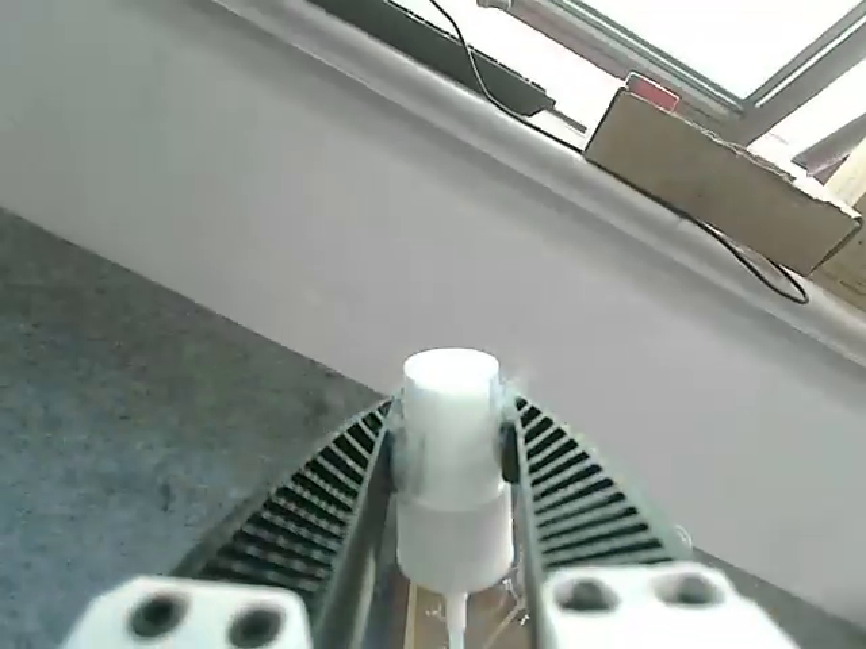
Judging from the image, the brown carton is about 0.207 meters long.
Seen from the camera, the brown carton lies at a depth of 0.451 meters.
